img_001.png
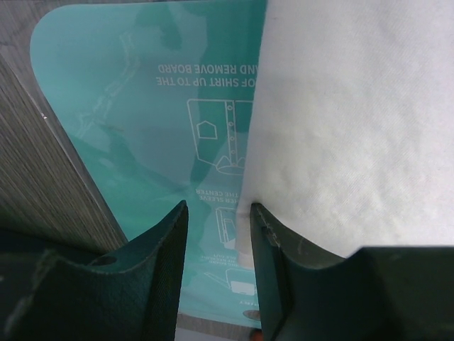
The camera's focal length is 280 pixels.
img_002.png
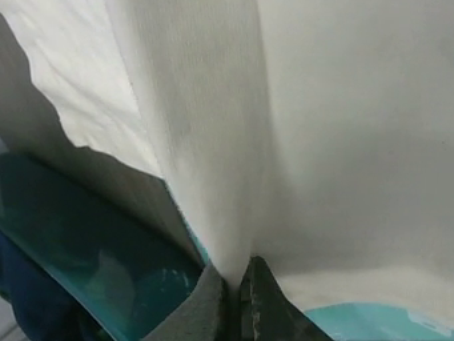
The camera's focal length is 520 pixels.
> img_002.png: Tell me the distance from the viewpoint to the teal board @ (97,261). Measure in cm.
34.2 centimeters
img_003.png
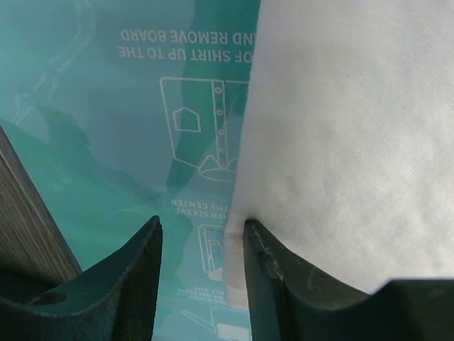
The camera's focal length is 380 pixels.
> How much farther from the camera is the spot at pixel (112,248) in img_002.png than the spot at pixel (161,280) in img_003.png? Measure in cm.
15.7 centimeters
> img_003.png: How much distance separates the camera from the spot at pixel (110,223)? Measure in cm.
17.3 centimeters
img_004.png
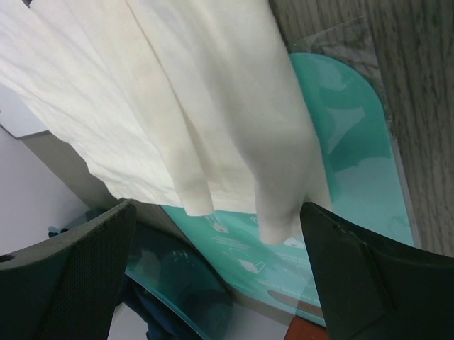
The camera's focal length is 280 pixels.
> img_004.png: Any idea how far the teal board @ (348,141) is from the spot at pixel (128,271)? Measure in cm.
28.7 centimeters
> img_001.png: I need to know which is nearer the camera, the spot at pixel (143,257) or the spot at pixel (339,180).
the spot at pixel (143,257)
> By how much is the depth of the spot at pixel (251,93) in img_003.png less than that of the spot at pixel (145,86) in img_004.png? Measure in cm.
5.3 centimeters
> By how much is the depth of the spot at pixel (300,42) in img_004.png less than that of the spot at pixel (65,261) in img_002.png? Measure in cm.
22.6 centimeters
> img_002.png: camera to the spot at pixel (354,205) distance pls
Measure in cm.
17.5 centimeters
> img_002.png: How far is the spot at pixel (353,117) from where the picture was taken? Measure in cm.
15.8 centimeters
